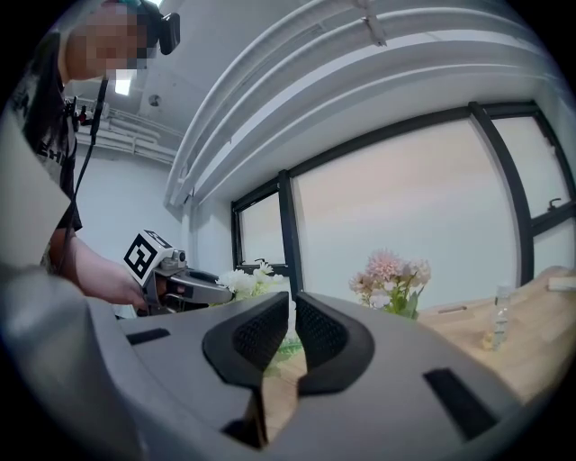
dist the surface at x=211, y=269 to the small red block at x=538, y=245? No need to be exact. Small red block not found
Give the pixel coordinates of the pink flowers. x=392, y=277
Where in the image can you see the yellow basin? No yellow basin in this image
